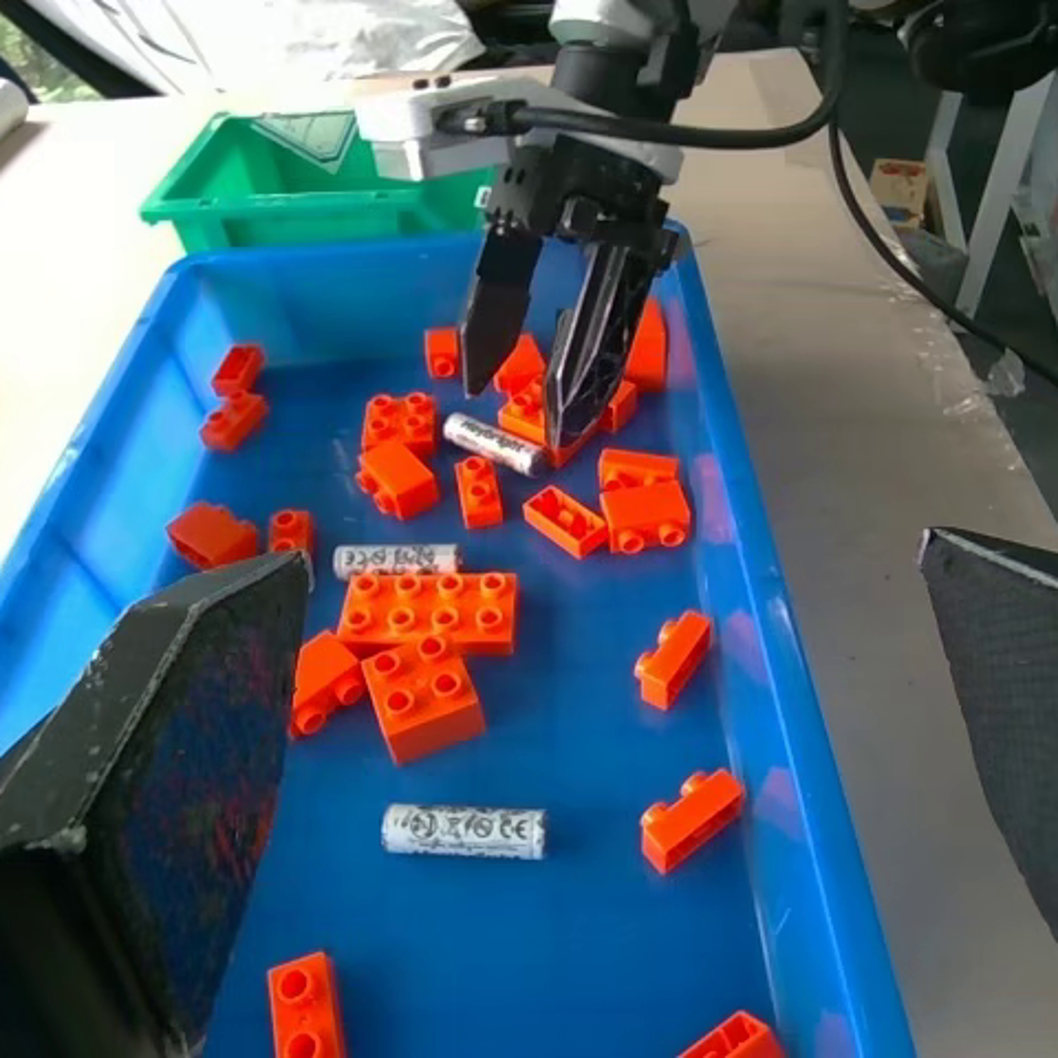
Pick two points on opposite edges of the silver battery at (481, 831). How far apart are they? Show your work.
True span: about 4.5 cm
Edges: (382, 828), (545, 834)
Span in the image = sqrt((545 - 382)^2 + (834 - 828)^2) = 163 px
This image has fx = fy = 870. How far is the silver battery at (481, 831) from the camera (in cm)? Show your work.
Depth = focal length * true span / span in the image = 870 * 4.5 / 163 = 24.0 cm
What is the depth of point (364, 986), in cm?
22.0
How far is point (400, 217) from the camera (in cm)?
36.8
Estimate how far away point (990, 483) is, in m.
0.33
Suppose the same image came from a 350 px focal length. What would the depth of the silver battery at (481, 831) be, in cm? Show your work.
Depth = focal length * true span / span in the image = 350 * 4.5 / 163 = 9.7 cm
